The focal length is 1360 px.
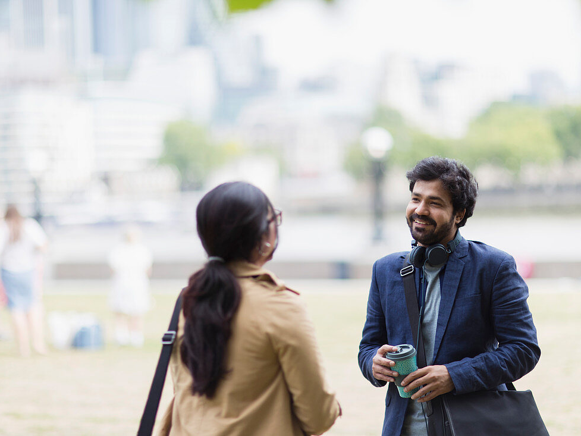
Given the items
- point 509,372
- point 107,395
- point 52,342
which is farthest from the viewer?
point 52,342

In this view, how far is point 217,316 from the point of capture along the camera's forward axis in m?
3.08

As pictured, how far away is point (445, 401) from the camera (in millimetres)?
3682

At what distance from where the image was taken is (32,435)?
9599mm

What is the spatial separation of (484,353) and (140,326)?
1343 centimetres

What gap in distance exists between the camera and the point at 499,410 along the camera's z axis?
145 inches

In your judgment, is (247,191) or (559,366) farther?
(559,366)

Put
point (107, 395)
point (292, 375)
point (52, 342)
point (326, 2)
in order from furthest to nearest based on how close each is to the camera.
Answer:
point (52, 342) → point (107, 395) → point (292, 375) → point (326, 2)

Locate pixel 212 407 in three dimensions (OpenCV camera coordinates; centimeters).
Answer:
(-18, 45, 319)

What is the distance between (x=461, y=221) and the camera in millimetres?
4044

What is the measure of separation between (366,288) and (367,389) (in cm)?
1520

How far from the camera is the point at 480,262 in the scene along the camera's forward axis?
12.4 ft

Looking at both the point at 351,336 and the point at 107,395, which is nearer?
the point at 107,395

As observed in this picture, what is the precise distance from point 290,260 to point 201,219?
28749 mm

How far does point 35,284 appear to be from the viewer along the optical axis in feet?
46.0

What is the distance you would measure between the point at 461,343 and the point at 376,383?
0.48m

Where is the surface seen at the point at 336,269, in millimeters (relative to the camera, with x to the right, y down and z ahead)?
(1012, 1143, 29939)

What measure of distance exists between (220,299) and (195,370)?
0.58ft

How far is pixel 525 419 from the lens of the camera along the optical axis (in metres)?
3.70

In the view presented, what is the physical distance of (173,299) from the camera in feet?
86.4

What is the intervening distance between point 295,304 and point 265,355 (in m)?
0.14

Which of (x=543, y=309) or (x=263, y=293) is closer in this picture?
(x=263, y=293)

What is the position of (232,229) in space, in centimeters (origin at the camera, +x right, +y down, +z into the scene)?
(-14, 3, 317)
